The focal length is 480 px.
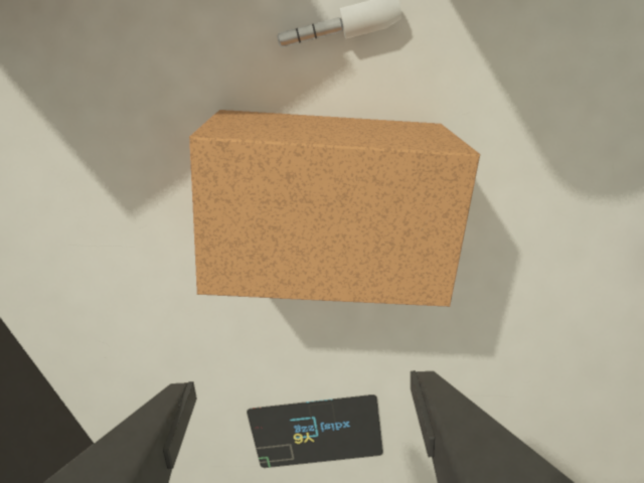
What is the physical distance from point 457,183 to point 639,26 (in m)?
0.129

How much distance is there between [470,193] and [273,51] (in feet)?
0.374

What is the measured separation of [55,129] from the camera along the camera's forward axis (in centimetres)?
24.1

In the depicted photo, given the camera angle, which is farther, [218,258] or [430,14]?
[430,14]

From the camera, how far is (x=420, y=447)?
332 mm

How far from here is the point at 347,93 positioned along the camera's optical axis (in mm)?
236

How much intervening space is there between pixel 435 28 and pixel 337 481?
298mm

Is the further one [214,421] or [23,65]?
[214,421]

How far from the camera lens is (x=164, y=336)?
0.960ft

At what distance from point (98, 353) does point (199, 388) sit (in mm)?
66

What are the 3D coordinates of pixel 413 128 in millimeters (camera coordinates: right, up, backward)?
(42, 52, -225)

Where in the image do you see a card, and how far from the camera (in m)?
[316, 431], 0.324 m

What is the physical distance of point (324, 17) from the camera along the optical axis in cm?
22.2

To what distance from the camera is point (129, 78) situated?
0.232 metres

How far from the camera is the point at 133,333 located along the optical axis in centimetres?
29.1

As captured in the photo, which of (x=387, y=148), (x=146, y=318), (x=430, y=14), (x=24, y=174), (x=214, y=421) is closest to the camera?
(x=387, y=148)

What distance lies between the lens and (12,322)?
0.287 metres

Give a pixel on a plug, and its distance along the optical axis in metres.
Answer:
(349,22), 0.212 metres

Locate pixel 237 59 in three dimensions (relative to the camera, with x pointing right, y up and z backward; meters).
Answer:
(-0.040, 0.086, -0.229)

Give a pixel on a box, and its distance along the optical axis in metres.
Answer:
[329,207], 0.191 metres
